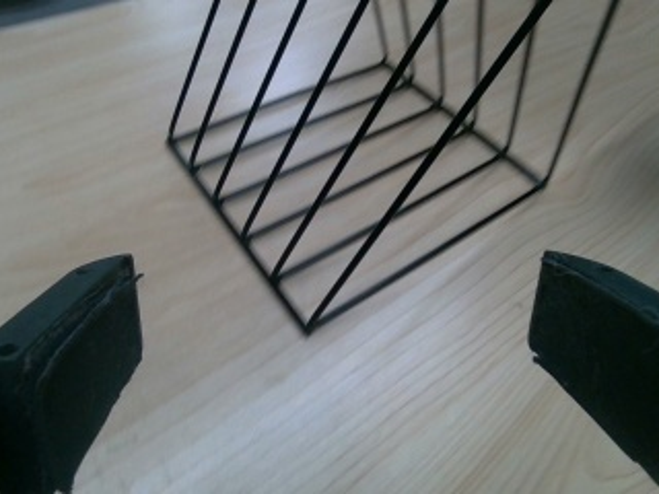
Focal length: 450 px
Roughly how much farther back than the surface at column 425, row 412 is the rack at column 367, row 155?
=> 0.094 m
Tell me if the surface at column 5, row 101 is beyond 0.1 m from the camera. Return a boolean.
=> True
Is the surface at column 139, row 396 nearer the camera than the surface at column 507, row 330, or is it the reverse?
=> The surface at column 139, row 396
